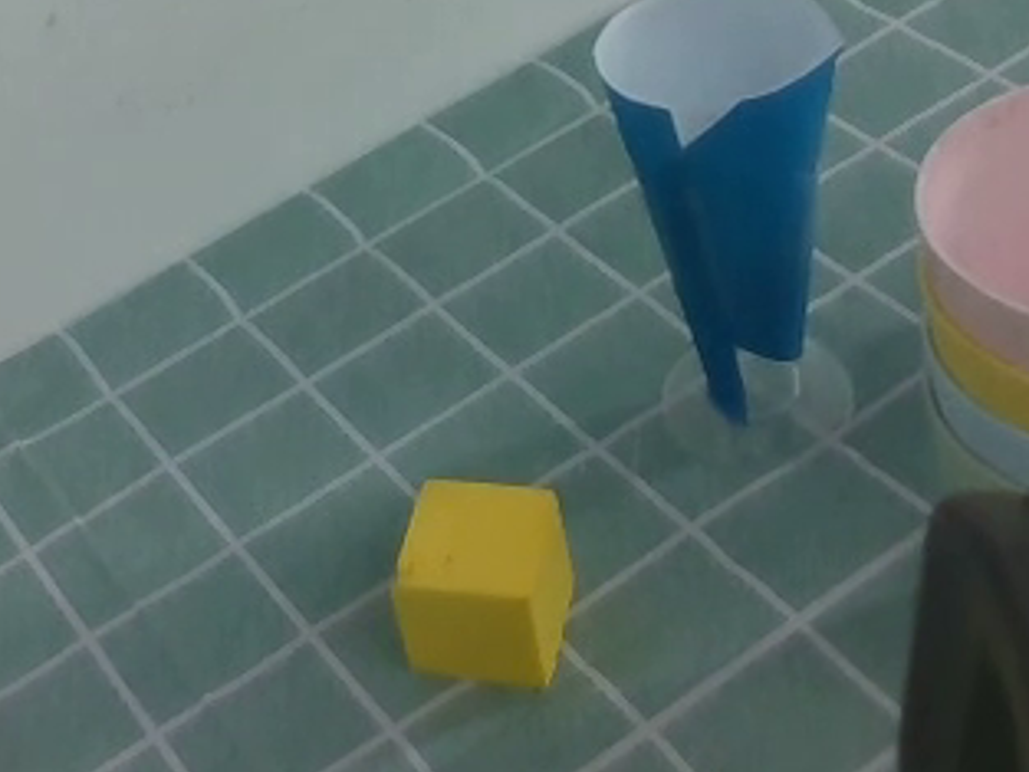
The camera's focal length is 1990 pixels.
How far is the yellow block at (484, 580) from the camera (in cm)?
50.8
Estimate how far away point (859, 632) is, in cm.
50.6
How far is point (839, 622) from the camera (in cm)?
51.0
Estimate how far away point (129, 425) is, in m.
0.627
